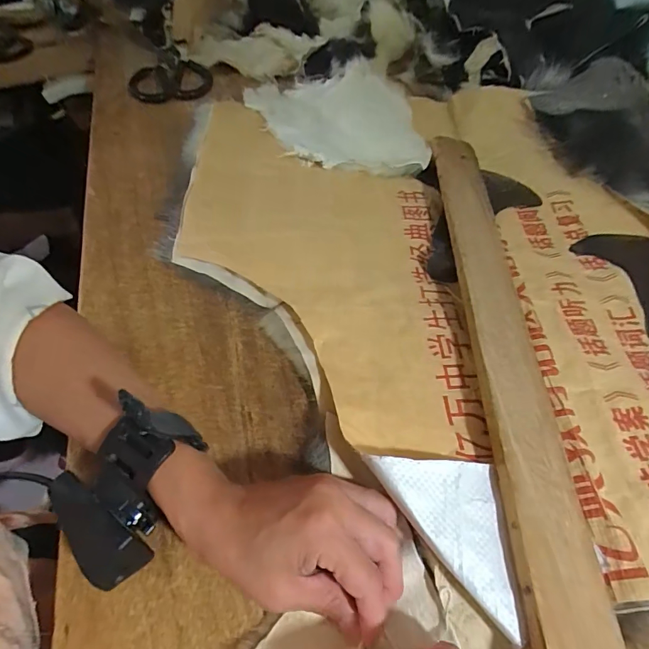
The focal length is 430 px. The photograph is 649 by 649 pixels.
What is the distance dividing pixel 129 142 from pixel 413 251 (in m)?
0.388

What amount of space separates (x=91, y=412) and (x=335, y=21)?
2.212ft

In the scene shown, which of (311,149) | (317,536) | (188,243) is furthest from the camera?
(311,149)

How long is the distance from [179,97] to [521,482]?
0.625m

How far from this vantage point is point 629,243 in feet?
1.293

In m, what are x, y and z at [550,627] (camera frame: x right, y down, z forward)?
(0.109, 0.147, 0.194)

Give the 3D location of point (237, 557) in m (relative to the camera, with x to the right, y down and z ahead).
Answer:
(-0.043, 0.118, 0.209)

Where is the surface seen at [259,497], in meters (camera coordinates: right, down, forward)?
(-0.035, 0.093, 0.225)

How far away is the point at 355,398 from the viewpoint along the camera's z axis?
290 mm

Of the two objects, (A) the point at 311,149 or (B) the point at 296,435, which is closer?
(B) the point at 296,435

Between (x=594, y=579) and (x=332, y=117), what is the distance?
460 millimetres

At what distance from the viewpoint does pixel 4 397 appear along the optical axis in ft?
0.873

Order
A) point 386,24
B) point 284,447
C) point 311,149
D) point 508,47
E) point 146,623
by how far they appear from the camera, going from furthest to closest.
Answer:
point 386,24, point 508,47, point 311,149, point 284,447, point 146,623

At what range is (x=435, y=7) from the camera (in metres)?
0.633

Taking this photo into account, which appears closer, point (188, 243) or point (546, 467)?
point (546, 467)

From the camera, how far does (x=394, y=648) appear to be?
0.699ft

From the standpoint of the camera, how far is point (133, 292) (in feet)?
1.300

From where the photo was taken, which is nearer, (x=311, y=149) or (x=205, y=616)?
(x=205, y=616)

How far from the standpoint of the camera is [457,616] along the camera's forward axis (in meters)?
0.217

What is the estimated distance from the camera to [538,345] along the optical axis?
0.322m

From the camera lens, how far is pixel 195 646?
0.743 ft

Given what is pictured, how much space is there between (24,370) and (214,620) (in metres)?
0.185

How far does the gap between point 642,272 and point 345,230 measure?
0.265m
